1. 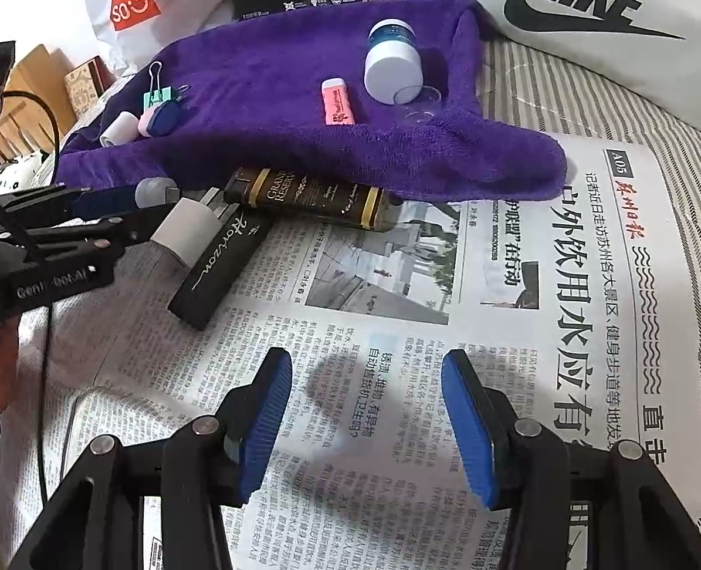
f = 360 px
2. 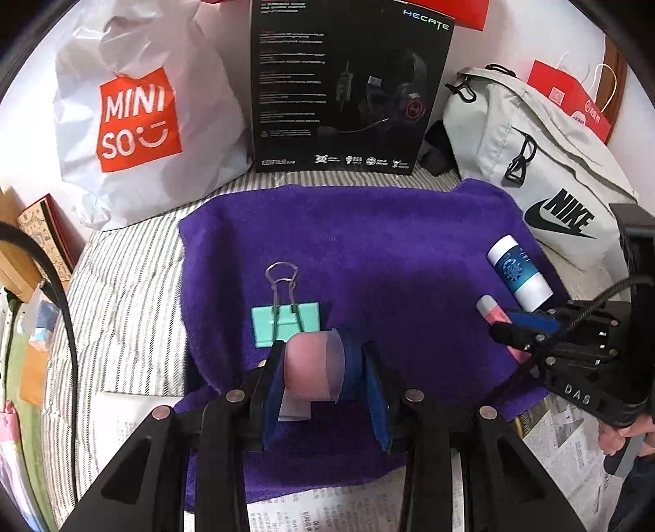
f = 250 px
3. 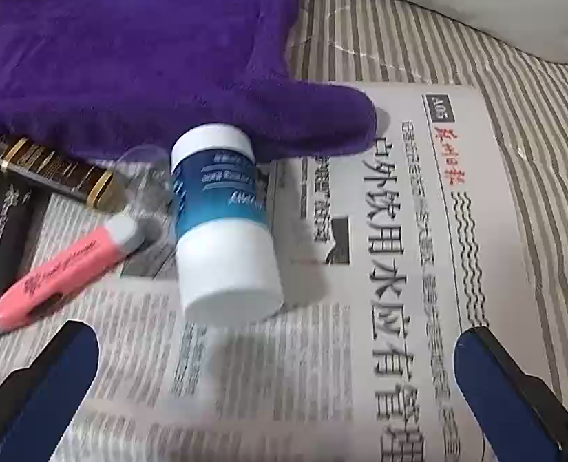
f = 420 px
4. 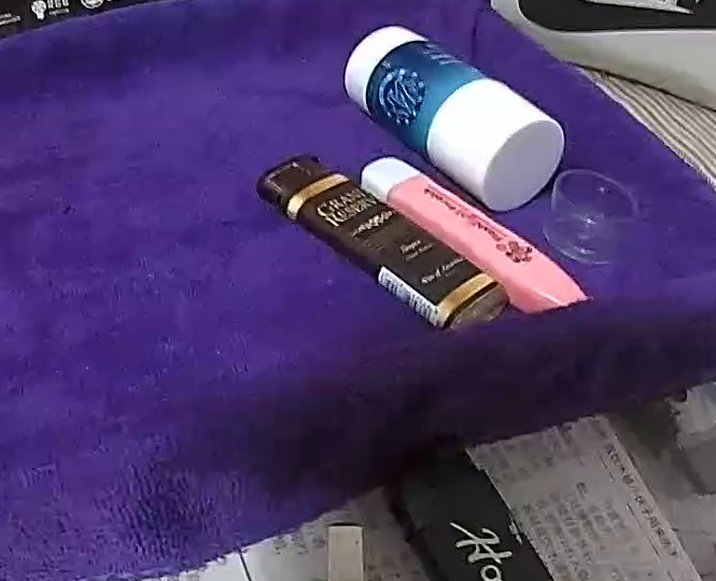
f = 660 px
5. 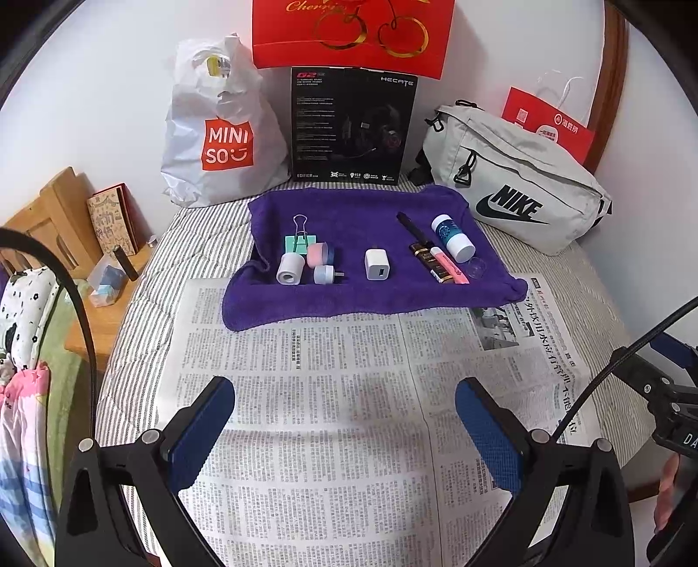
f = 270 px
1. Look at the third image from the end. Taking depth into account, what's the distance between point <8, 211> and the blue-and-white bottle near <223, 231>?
~4.7 in
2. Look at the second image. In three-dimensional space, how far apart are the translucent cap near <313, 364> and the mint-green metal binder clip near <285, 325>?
~2.1 in
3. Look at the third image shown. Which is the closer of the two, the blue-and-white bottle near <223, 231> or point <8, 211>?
The blue-and-white bottle near <223, 231>
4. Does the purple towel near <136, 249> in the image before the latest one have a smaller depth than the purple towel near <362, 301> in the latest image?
Yes
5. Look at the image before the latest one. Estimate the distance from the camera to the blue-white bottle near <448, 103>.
~7.9 in
